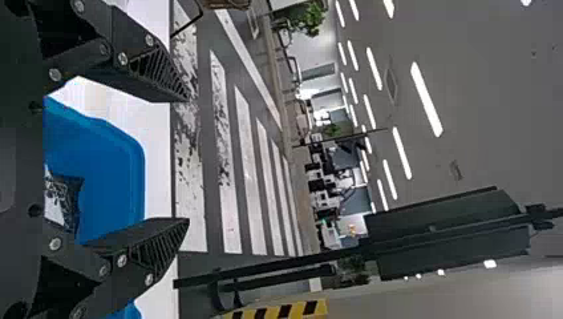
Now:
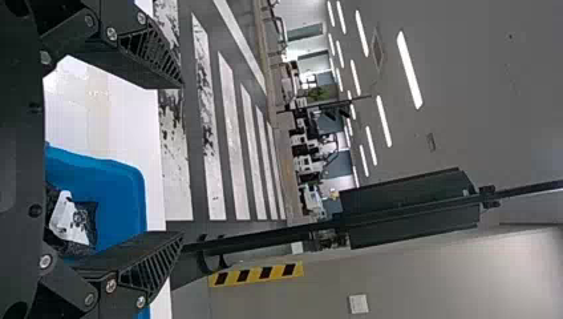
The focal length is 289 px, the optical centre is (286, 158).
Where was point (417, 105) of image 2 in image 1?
[437, 133]
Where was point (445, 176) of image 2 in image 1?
[483, 195]
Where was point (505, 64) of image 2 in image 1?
[531, 82]
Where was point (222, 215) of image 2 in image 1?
[237, 249]
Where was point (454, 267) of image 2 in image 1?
[502, 306]
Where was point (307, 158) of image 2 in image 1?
[324, 194]
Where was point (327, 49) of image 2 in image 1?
[340, 87]
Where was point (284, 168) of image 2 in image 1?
[301, 203]
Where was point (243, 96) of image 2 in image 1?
[259, 129]
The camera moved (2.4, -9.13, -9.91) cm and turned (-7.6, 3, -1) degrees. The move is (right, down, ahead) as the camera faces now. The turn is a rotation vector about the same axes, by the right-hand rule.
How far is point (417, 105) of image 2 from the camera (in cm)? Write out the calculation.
Match in image 1: (437, 133)
Lens distortion: small
Without the rotation = (437, 133) rotated by (7.6, -3, 1) degrees = (422, 97)
Shift in y = 97 - 105 = -8 px, too small to triangulate
Depth by eye ≈ 441.2 cm
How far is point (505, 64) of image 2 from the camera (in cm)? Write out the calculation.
Match in image 1: (531, 82)
Lens distortion: small
Without the rotation = (531, 82) rotated by (7.6, -3, 1) degrees = (517, 48)
Shift in y = 48 - 64 = -16 px
Pixels from centre = 48 - 158 = -110 px
Depth = (focal length · move down - pixels from centre · move ahead) / shift = (289 · (-9.13) - (-110) · (-9.91)) / (-16) = (-2638.57 - 1090.1) / (-16) = -3728.67 / (-16) = 233.0 cm
